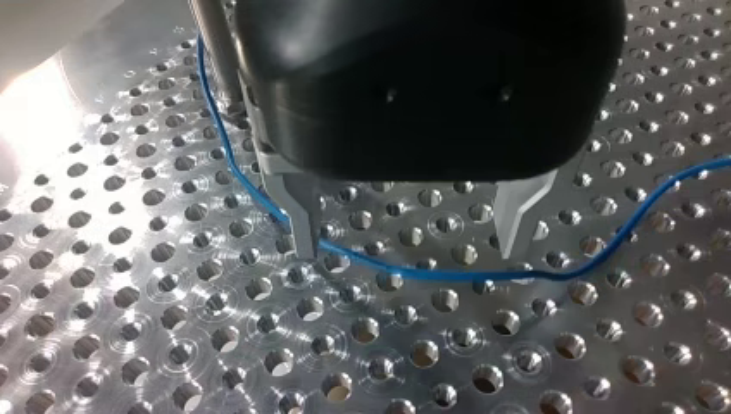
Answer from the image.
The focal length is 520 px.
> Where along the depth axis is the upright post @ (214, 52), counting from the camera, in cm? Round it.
approximately 21 centimetres
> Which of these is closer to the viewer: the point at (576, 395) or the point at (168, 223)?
the point at (576, 395)
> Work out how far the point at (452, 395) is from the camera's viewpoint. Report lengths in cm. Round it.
approximately 15 centimetres
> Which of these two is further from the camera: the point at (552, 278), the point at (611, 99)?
the point at (611, 99)
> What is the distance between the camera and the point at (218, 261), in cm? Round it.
approximately 19 centimetres
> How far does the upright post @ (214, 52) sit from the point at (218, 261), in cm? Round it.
approximately 9 centimetres
